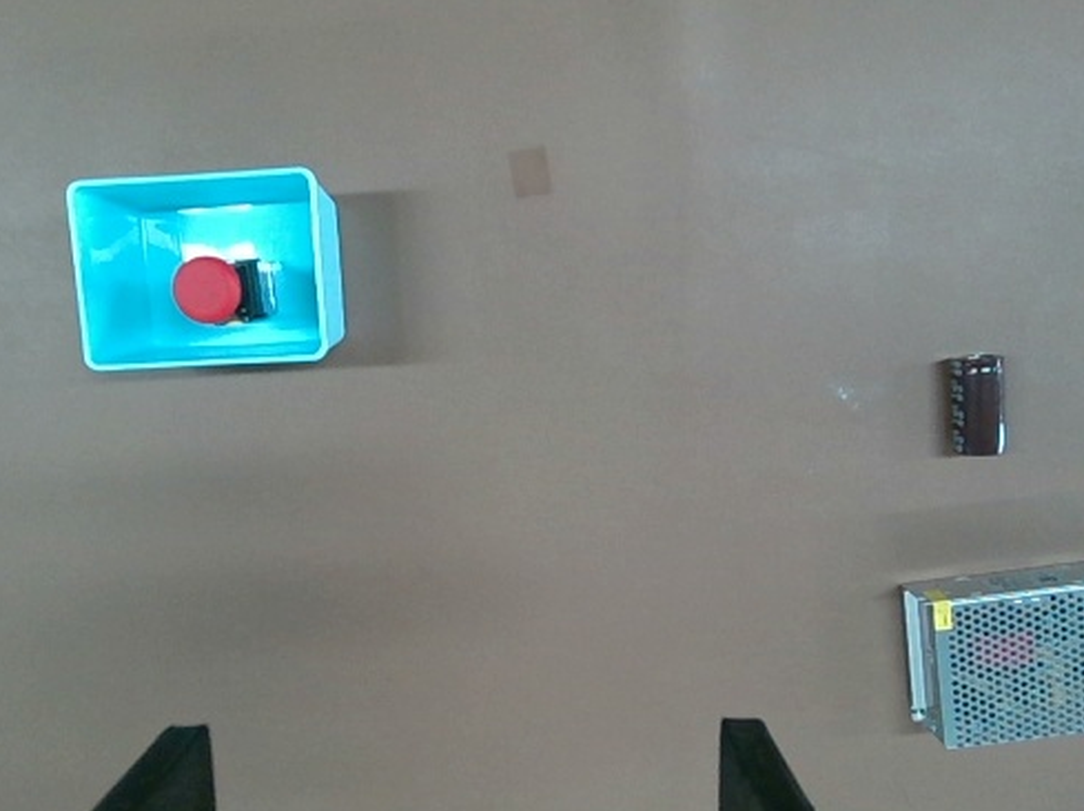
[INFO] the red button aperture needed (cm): 3.7
